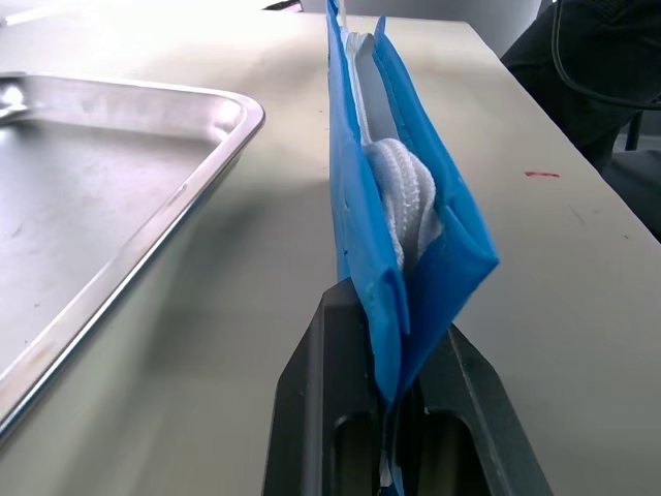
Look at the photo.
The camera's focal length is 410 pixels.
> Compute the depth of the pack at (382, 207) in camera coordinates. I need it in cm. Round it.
Around 7 cm
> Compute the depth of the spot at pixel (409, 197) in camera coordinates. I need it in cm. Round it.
Around 7 cm
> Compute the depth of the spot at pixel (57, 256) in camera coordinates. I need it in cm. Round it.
Around 17 cm
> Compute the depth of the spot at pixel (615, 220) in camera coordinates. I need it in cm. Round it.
Around 20 cm
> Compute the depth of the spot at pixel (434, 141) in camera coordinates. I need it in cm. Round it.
Around 8 cm
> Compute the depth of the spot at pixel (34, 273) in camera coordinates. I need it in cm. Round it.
Around 16 cm
